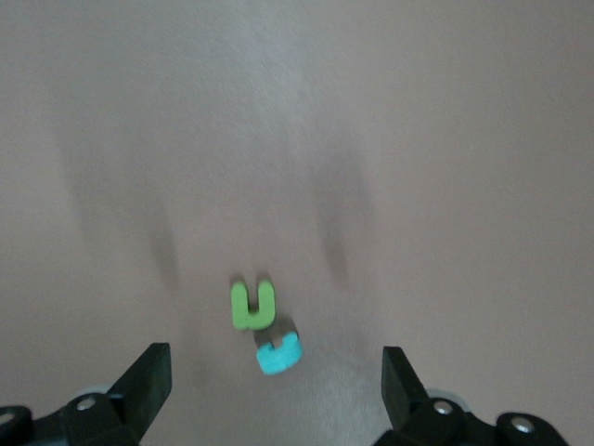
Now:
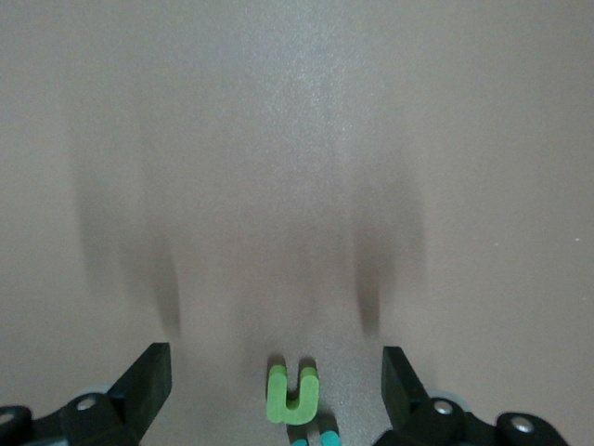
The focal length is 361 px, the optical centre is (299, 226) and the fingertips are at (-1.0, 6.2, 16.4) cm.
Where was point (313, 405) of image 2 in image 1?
[271, 310]
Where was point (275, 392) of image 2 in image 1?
[238, 303]
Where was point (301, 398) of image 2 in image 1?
[260, 305]
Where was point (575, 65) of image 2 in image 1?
out of view
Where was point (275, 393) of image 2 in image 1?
[238, 303]
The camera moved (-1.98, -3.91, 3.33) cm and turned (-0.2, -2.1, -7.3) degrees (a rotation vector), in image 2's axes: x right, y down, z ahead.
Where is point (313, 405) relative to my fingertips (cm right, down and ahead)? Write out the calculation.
Same point in image 1: (271, 310)
Lens distortion: small
With the camera's turn undone = (271, 310) rotated by (0.2, 2.1, 7.3) degrees = (274, 305)
Shift in y = 305 - 405 = -100 px
Pixels from centre = 305 - 226 = 79 px
Depth = (focal length × move down - pixels from centre × move ahead) / shift = (361 × (-3.91) - 79 × 3.33) / (-100) = (-1411.51 - 263.07) / (-100) = -1674.58 / (-100) = 16.7 cm
Right of the camera = (x - centre x) × depth / focal length = (313 - 299) × 16.7 / 361 = 0.6 cm
Down from the camera = (y - centre y) × depth / focal length = (405 - 226) × 16.7 / 361 = 8.3 cm
From the fingertips = (right, down, depth) - fingertips = (0.6, 8.3, 16.7) - (-1.0, 6.2, 16.4) = (1.6, 2.1, 0.3) cm
Would the fingertips close on that exact spot? no
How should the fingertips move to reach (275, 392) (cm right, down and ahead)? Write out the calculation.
Same point in image 1: (238, 303)
Lens distortion: small
With the camera's turn undone = (238, 303) rotated by (0.2, 2.1, 7.3) degrees = (242, 294)
Shift in y = 294 - 392 = -98 px
Pixels from centre = 294 - 226 = 68 px
Depth = (focal length × move down - pixels from centre × move ahead) / shift = (361 × (-3.91) - 68 × 3.33) / (-98) = (-1411.51 - 226.44) / (-98) = -1637.95 / (-98) = 16.7 cm
Right of the camera = (x - centre x) × depth / focal length = (275 - 299) × 16.7 / 361 = -1.1 cm
Down from the camera = (y - centre y) × depth / focal length = (392 - 226) × 16.7 / 361 = 7.7 cm
From the fingertips = (right, down, depth) - fingertips = (-1.1, 7.7, 16.7) - (-1.0, 6.2, 16.4) = (-0.1, 1.5, 0.3) cm
Would the fingertips close on that exact spot? maybe
